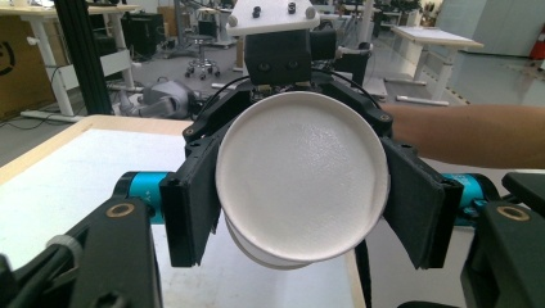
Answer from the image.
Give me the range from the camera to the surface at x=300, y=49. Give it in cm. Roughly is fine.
17 centimetres

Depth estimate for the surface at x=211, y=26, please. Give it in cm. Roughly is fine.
373 centimetres

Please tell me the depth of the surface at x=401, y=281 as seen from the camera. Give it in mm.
1055 millimetres

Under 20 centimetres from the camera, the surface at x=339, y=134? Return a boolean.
true

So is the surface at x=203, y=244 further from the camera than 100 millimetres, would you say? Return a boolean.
false

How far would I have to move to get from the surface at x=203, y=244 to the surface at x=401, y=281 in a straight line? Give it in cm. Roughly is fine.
119 centimetres

